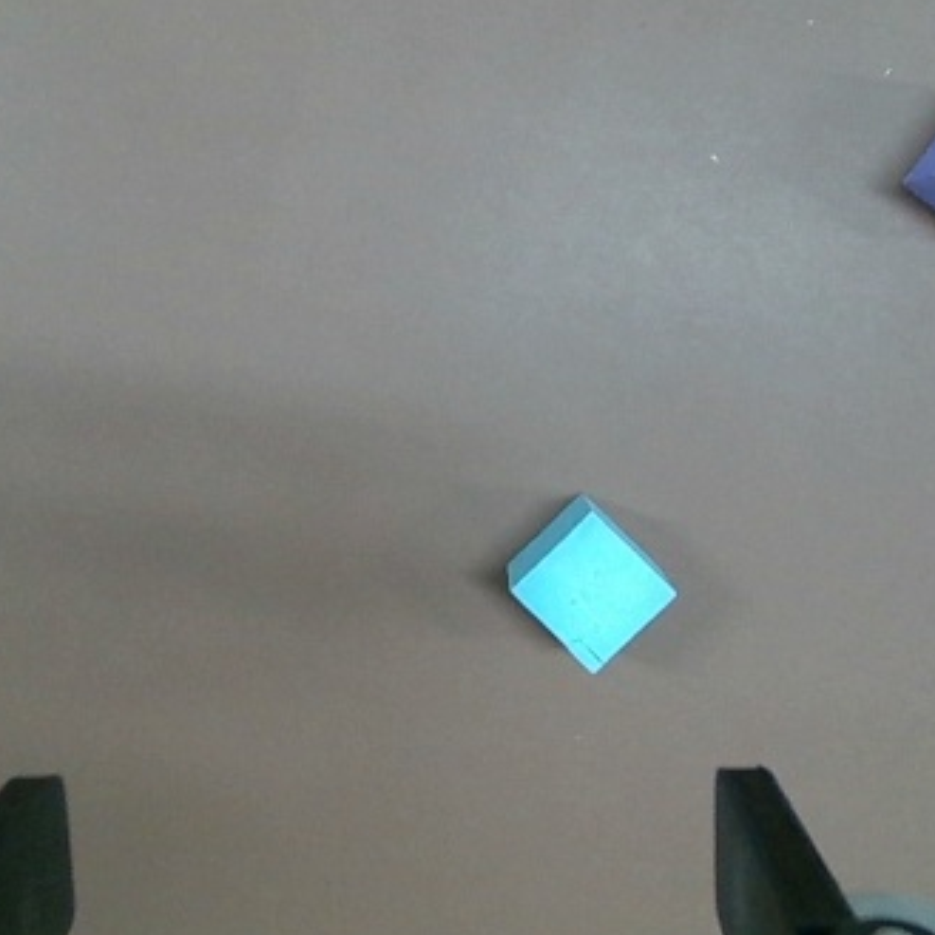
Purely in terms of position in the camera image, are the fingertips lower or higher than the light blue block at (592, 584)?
The fingertips are lower in the camera image.
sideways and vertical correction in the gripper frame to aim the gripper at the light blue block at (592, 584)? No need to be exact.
Go 3 in right and 3 in down.
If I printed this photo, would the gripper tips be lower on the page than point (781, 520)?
Yes.
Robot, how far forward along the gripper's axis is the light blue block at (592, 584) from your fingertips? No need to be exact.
Still 15 in.
